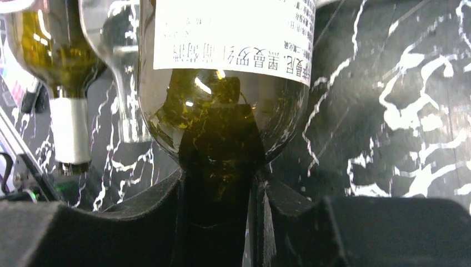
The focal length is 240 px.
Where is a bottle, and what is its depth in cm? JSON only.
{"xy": [224, 58], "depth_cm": 7.3}
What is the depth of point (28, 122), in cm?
37.9
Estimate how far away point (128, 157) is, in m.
0.253
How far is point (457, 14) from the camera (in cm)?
11.4
